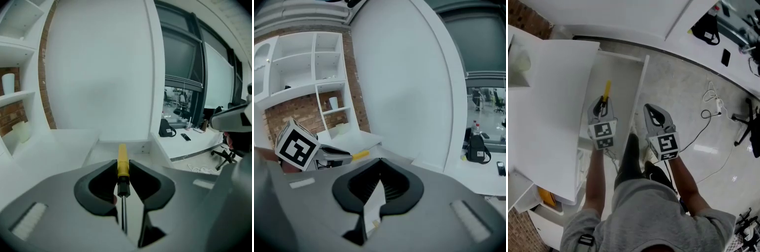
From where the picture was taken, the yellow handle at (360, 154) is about 25.3 centimetres away.
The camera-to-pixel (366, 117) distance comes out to 117.8 centimetres.
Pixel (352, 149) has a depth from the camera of 42.7 centimetres.
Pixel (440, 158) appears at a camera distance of 52.7 centimetres.
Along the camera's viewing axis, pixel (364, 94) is 101.9 centimetres out.
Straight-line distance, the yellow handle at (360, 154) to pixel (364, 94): 95.8 centimetres.
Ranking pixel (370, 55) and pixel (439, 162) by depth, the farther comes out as pixel (370, 55).
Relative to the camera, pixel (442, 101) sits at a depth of 40.8 centimetres.
